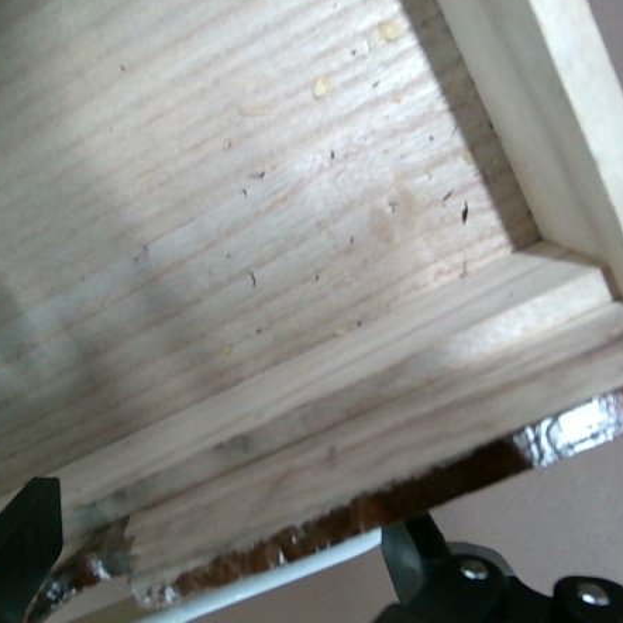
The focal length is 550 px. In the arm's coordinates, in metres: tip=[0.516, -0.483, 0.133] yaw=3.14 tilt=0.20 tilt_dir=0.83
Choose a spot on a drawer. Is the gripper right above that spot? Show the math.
Drawer: at (198, 229)
Going straight down, the gripper lands at: (223, 497)
Gap right in the image ≈ -0.011 m
Gap up in the image ≈ 0.078 m
Image right, in the arm's axes = (cos(yaw), sin(yaw)) = (cos(3.14), sin(3.14)) = (-1.000, 0.002)
Image up, in the arm's axes = (-sin(yaw), cos(yaw)) = (-0.002, -1.000)
Move = gap right · image right + gap up · image up = -0.011 · (-1.000, 0.002) + 0.078 · (-0.002, -1.000) = (0.011, -0.078) m
New position = tip + move = (0.516, -0.483) + (0.011, -0.078) = (0.527, -0.561) m
Distance to move = √(0.011² + (-0.078)²) = 0.079 m
Lined up (within 0.02 m)? 0.079 ≥ 0.02, so no
